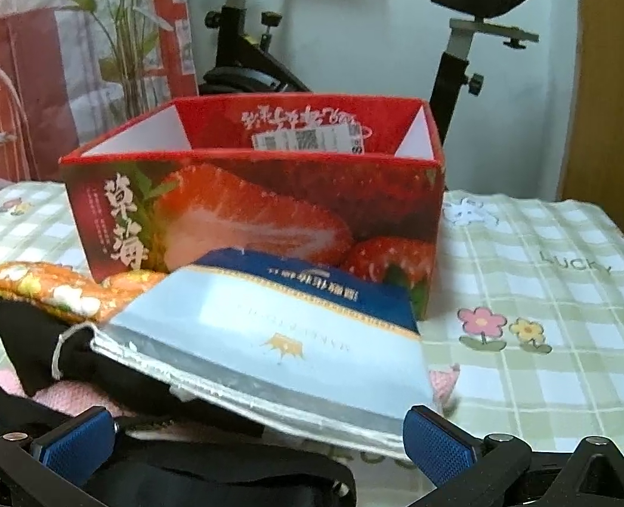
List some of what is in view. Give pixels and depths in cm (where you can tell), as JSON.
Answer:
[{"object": "open red strawberry box", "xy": [255, 209], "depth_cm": 32.1}, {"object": "black strap", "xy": [219, 484]}, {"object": "green checked cloth", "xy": [578, 335], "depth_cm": 31.9}, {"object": "pale blue packet", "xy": [280, 346], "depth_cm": 23.0}, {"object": "black cloth", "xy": [40, 346], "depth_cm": 22.7}, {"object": "exercise bike", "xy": [234, 36], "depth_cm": 110.0}]

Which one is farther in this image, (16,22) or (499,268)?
(16,22)

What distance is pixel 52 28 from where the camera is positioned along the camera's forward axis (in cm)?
67.2

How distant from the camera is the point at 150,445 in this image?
0.679 feet

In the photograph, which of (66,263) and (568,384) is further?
(66,263)

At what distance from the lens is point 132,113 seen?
3.035 ft

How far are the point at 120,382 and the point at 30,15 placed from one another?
768 mm

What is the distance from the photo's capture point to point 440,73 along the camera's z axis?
0.947 meters

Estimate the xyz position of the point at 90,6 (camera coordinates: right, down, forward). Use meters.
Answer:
(-0.433, -0.531, 0.738)

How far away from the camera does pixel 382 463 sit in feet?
0.757

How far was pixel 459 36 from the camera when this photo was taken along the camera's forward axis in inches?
34.97

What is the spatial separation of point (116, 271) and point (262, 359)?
230mm

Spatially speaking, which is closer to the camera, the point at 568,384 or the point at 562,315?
the point at 568,384

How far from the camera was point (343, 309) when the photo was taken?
266 mm

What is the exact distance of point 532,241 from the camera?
0.458 m

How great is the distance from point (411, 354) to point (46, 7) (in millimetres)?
863

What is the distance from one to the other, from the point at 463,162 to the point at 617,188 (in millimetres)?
715

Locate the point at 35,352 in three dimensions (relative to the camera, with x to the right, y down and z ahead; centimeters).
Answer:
(-16.7, 5.7, 22.8)
